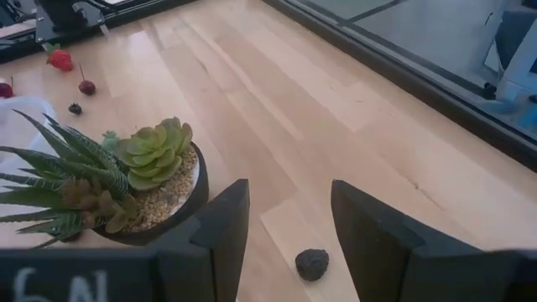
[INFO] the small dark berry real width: 2.6 centimeters
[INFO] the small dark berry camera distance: 21.0 centimeters
